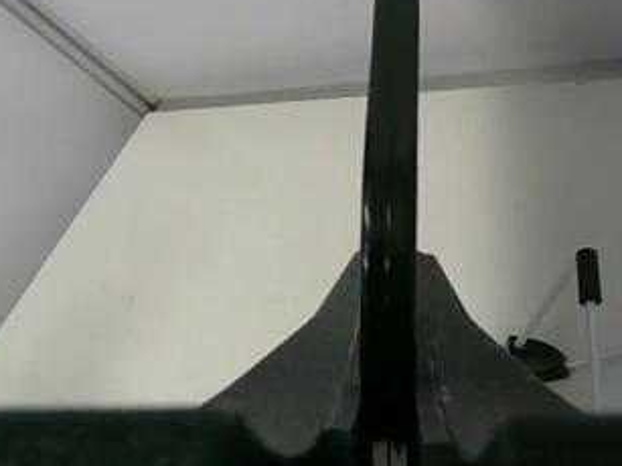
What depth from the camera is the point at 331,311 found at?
112 millimetres

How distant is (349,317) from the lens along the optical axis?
11.0 cm

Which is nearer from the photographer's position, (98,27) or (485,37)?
(485,37)

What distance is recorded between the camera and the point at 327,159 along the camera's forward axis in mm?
746

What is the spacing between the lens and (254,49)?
0.846 meters

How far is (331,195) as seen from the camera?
70.9 cm

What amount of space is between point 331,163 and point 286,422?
0.669 m

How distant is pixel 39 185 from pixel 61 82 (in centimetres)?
14.3

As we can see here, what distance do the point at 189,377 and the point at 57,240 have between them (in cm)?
50.1

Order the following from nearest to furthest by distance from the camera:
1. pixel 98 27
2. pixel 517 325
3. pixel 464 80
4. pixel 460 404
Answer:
pixel 460 404
pixel 517 325
pixel 464 80
pixel 98 27

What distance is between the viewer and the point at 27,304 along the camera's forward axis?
3.321 feet

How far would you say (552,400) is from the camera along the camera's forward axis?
0.081 m

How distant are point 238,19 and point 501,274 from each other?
0.428 m

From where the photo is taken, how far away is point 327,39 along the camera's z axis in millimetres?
754

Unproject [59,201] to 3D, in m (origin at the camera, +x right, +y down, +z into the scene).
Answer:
(-0.338, -0.045, 1.115)

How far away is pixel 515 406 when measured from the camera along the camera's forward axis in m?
0.078

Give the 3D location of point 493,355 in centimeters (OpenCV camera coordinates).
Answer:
(2.2, 1.5, 9.4)

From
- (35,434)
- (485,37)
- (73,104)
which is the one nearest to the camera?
(35,434)

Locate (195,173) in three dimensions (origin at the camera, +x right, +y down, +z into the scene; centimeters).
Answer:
(-12.9, -6.9, 91.7)

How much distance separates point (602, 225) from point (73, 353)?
0.579 meters

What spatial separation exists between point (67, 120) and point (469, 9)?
0.680 meters

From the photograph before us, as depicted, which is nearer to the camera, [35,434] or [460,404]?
[35,434]
